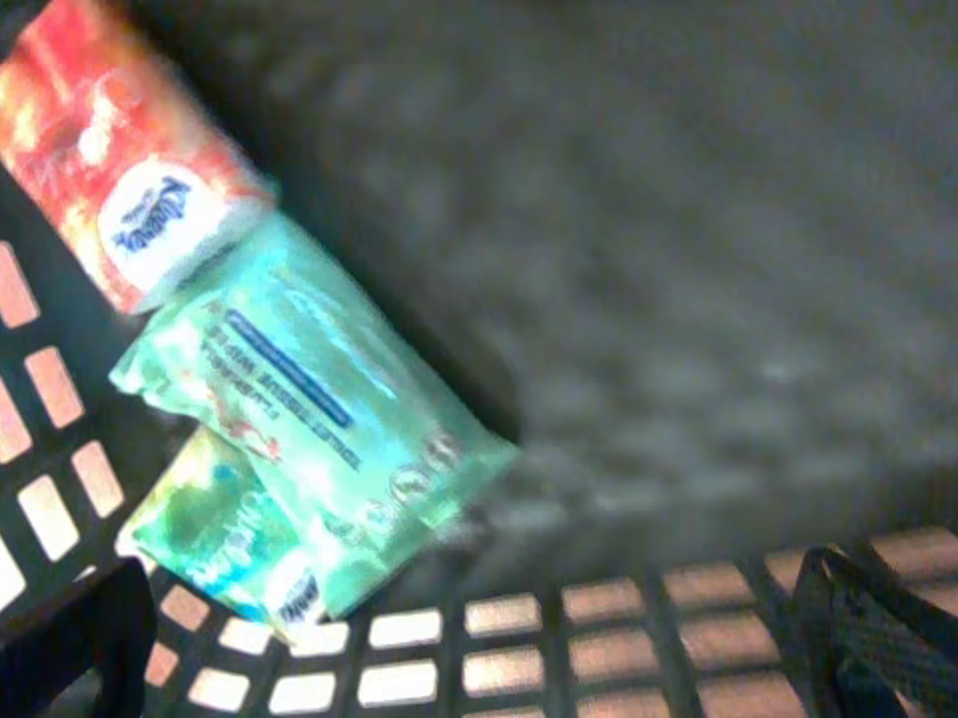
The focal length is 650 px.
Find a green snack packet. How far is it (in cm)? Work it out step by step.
Location: (270, 356)
Opposite edges: (193, 285), (428, 537)
Size in pixels = √((428 − 193)² + (537 − 285)²) = 345 px
Actual size ≈ 11.1 cm
Distance from the camera = focal length × actual size / size in pixels = 650 × 11.1 / 345 = 20.9 cm
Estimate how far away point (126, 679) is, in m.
0.088
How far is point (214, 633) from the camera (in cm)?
23.8
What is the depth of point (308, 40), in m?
0.191
